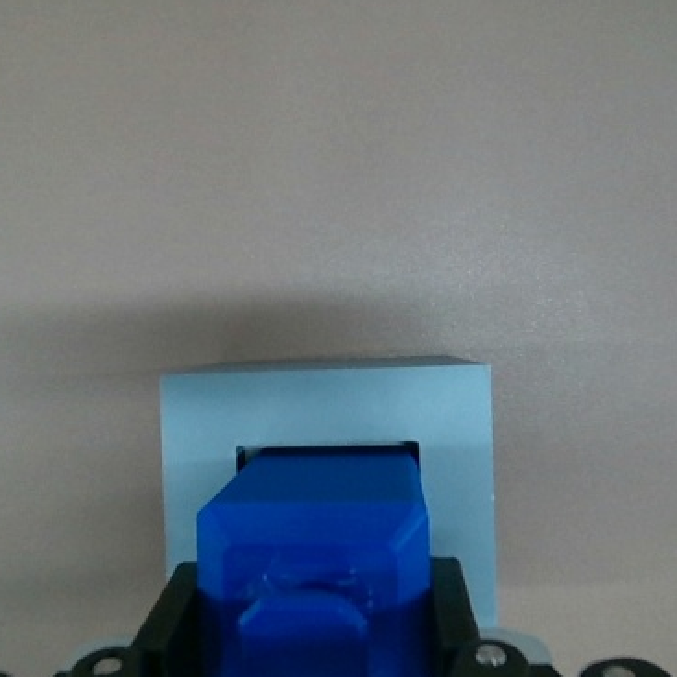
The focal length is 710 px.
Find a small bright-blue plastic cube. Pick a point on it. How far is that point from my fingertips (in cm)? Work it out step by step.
Where the fingertips would meet: pixel (323, 577), depth ≈ 15.5 cm
Small bright-blue plastic cube: pixel (312, 545), depth ≈ 13.0 cm
Forward = object depth − fingertip depth = 13.0 − 15.5 = -2.5 cm
Right of the fingertips ≈ 0.0 cm
Down from the fingertips ≈ -1.5 cm
Total distance = √(forward² + right² + down²) = √((-2.5)² + 0.0² + (-1.5)²) = 2.9 cm
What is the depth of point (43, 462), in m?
0.267
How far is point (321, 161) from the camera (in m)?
0.274
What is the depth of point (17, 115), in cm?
27.1
